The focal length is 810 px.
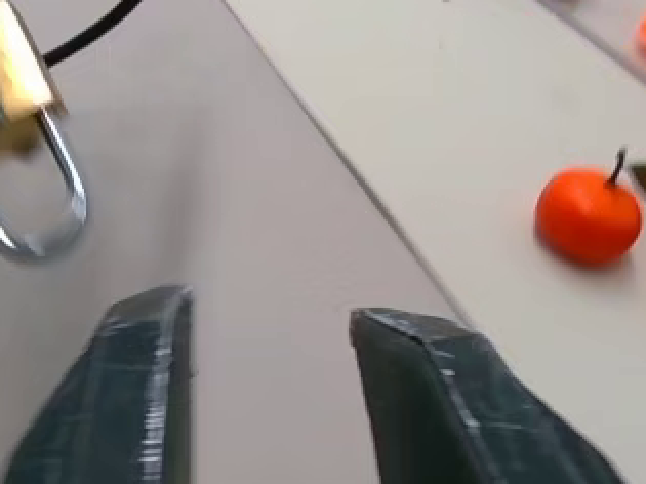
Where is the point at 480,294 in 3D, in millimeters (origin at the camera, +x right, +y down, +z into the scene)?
(60, 20, 324)

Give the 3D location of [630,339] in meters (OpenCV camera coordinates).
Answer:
(0.117, 0.038, 0.327)

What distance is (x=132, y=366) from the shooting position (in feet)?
0.237

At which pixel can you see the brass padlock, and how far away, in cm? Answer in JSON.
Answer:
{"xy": [3, 99], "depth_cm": 12.3}

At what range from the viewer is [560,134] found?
0.409 meters

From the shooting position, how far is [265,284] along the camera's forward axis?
0.300 metres

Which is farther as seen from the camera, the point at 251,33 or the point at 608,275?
the point at 251,33

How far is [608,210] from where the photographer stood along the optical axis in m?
0.334

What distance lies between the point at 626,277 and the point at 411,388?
0.962ft

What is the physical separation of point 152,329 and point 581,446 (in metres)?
0.040

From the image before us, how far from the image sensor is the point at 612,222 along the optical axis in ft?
1.093

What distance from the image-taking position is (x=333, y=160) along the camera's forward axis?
35.6cm

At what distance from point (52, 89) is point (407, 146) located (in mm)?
262

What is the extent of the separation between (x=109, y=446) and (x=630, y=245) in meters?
0.309

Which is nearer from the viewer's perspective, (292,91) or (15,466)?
(15,466)

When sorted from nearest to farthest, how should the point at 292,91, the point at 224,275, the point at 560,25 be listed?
the point at 224,275 < the point at 292,91 < the point at 560,25

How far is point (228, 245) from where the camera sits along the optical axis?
30.8 centimetres

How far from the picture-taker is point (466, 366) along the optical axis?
0.251 feet
